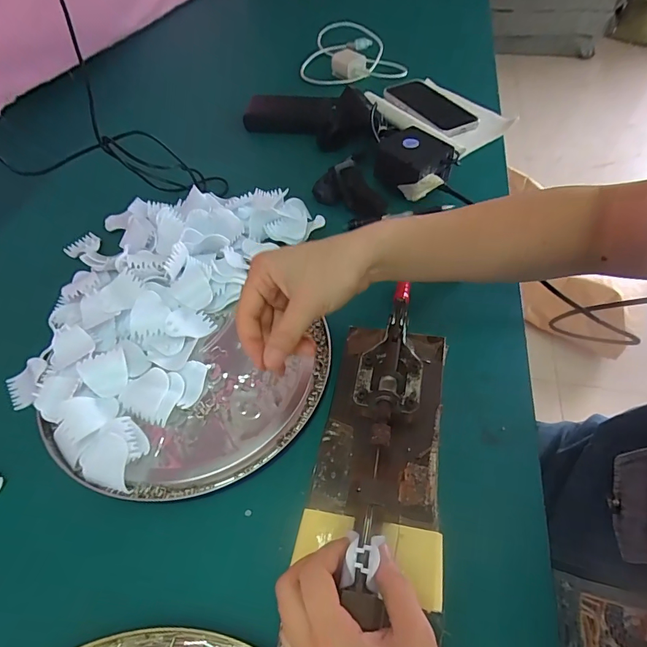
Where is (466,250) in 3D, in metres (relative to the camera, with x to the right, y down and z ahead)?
(0.119, -0.059, 0.336)

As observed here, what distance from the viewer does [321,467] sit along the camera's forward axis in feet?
1.089

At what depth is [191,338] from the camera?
407 mm

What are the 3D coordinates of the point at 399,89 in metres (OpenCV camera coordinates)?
(0.128, -0.386, 0.702)

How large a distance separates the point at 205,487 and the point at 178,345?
0.452 feet

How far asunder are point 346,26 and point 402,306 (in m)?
0.747

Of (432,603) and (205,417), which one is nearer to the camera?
(432,603)

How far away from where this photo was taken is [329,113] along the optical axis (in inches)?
25.60

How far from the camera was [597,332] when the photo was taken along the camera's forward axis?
1.081 metres

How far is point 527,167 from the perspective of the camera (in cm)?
193.6

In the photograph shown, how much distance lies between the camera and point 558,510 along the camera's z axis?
1.221ft

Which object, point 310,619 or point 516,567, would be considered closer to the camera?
point 310,619

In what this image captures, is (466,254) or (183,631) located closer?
(183,631)

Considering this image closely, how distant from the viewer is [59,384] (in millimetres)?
367

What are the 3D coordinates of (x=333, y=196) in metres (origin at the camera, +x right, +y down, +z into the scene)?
(0.014, -0.161, 0.537)

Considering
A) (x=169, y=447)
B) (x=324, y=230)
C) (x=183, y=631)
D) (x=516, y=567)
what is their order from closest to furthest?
(x=183, y=631) < (x=516, y=567) < (x=169, y=447) < (x=324, y=230)

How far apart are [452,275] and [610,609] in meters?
0.294

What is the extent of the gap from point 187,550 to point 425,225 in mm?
309

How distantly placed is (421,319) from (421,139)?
0.257 m

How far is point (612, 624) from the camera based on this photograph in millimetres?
286

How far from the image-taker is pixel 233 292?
0.436 metres

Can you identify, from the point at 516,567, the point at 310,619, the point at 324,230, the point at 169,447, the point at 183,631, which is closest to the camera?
the point at 310,619

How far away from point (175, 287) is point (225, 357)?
93mm
